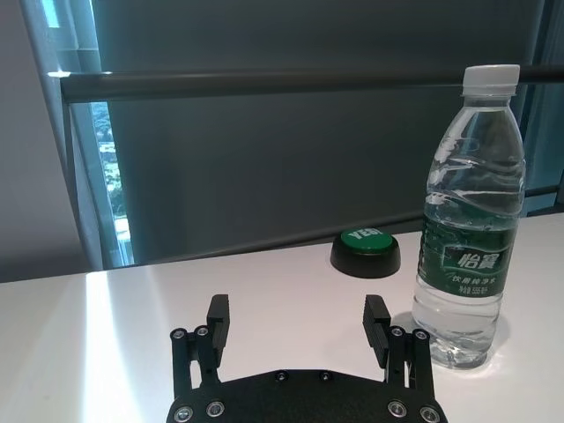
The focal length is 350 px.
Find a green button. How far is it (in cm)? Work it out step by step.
Pixel: (367, 240)
Edges: (342, 240), (392, 240)
Size in the image = 392 - 342 = 50 px
True size ~ 6.1 cm
Depth = focal length * true size / size in the image = 350 * 6.1 / 50 = 42.7 cm
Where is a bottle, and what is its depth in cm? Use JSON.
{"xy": [477, 174], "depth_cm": 23.4}
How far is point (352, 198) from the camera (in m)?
1.08
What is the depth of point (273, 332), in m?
0.33
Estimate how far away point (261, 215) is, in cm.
100.3
